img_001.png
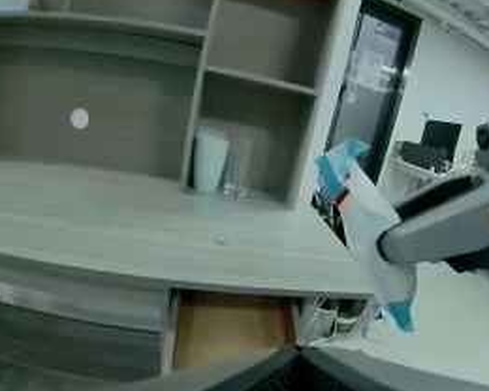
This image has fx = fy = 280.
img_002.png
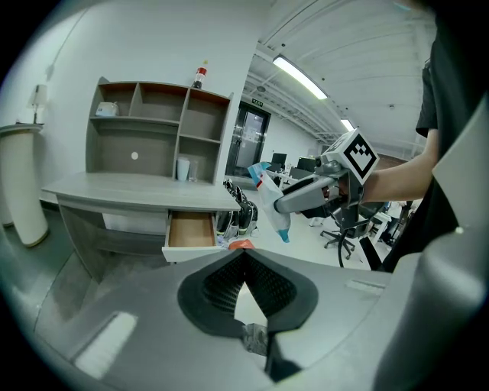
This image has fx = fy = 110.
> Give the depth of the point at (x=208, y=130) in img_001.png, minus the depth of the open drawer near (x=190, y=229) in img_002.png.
21.5 cm
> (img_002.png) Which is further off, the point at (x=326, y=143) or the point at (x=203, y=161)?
The point at (x=326, y=143)
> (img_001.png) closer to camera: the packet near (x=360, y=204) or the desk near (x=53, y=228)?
The packet
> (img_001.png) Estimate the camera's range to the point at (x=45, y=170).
63.7 cm
